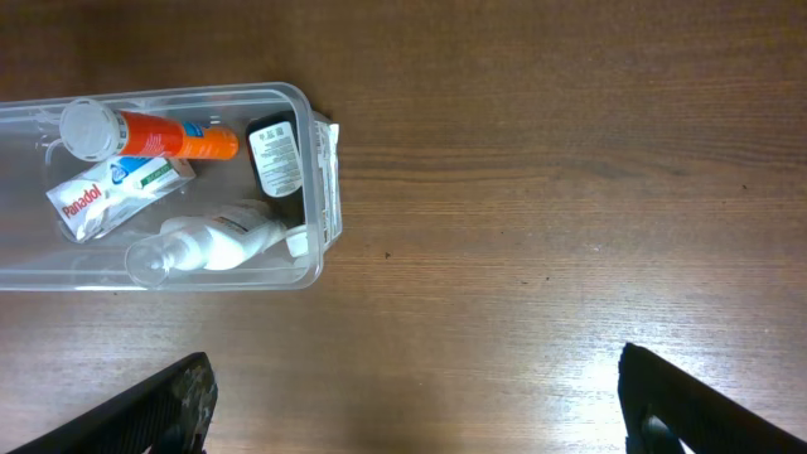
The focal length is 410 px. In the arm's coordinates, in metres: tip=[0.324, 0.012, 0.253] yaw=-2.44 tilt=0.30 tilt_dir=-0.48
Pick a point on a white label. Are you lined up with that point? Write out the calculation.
White label: pixel (272, 143)
Where the gripper would land: (437, 220)
Error right in the image ≈ -0.126 m
Error up in the image ≈ 0.063 m
Image right, in the arm's axes = (cos(yaw), sin(yaw)) = (cos(-2.44), sin(-2.44)) = (-0.764, -0.645)
Image up, in the arm's axes = (-sin(yaw), cos(yaw)) = (0.645, -0.764)
Move = error right * image right + error up * image up = -0.126 * (-0.764, -0.645) + 0.063 * (0.645, -0.764) = (0.137, 0.033) m
Target = tip + move = (0.324, 0.012) + (0.137, 0.033) = (0.461, 0.045) m
Length of the move = sqrt(0.137^2 + 0.033^2) = 0.141 m
Lined up (within 0.02 m)? 0.141 >= 0.02, so no
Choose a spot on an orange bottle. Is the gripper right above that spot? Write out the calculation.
Orange bottle: pixel (105, 133)
Where the gripper would land: (437, 220)
Error right in the image ≈ -0.180 m
Error up in the image ≈ 0.064 m
Image right, in the arm's axes = (cos(yaw), sin(yaw)) = (cos(-2.44), sin(-2.44)) = (-0.764, -0.645)
Image up, in the arm's axes = (-sin(yaw), cos(yaw)) = (0.645, -0.764)
Move = error right * image right + error up * image up = -0.180 * (-0.764, -0.645) + 0.064 * (0.645, -0.764) = (0.179, 0.067) m
Target = tip + move = (0.324, 0.012) + (0.179, 0.067) = (0.503, 0.079) m
Length of the move = sqrt(0.179^2 + 0.067^2) = 0.191 m
Lined up (within 0.02 m)? 0.191 >= 0.02, so no
